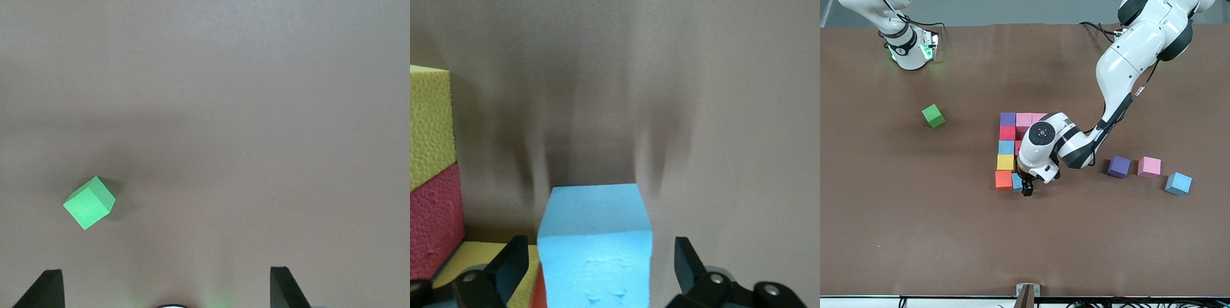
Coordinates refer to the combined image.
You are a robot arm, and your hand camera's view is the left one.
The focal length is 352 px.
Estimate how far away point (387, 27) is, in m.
0.602
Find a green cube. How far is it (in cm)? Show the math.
Location: (89, 202)
Endpoints: (72, 217), (108, 189)
Size in pixels = √((108 − 72)² + (217 − 189)²) = 46 px
True size ≈ 8.1 cm
Distance = focal length × true size ÷ size in pixels = 352 × 8.1 ÷ 46 = 62.0 cm
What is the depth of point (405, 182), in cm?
67.6
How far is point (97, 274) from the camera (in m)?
0.730
